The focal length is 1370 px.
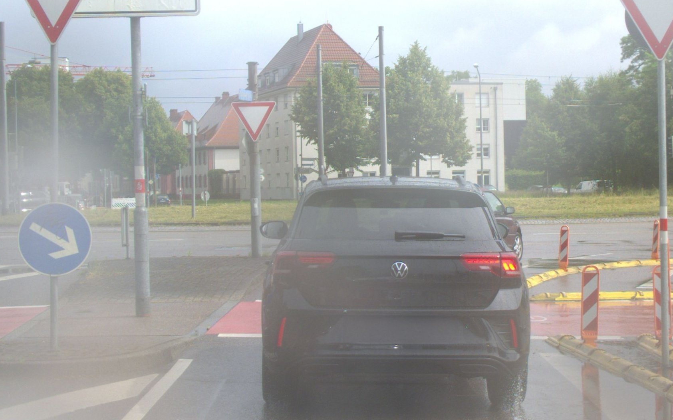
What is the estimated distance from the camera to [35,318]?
52.8ft

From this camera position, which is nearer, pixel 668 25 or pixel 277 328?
pixel 277 328

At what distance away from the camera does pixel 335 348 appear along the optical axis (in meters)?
8.36

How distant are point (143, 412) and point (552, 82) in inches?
178

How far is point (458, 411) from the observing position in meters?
8.44

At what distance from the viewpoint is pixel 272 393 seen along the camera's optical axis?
27.6 feet

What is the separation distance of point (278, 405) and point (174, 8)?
7.75 meters

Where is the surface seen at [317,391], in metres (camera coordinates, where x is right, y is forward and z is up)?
(-0.12, 8.38, -1.11)

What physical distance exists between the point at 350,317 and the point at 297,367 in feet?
1.46

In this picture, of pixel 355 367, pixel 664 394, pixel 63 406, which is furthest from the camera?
pixel 664 394

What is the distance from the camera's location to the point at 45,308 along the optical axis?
17170 millimetres

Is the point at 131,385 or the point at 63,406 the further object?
the point at 131,385

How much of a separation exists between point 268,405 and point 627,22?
5.03 meters

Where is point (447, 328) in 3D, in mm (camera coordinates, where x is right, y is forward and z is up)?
(668, 8271, -714)

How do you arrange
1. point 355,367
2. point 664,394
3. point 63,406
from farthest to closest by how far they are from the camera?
point 664,394 → point 63,406 → point 355,367

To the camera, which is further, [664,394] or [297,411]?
[664,394]

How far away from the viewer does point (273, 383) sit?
839 centimetres

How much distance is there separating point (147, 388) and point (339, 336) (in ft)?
7.67

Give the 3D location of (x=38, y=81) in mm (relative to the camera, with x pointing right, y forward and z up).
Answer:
(-3286, 15137, 1417)

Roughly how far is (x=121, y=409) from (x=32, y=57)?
703cm

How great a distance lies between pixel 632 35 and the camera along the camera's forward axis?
11.4 m

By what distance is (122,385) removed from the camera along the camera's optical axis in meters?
10.2

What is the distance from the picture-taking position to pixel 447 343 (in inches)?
334
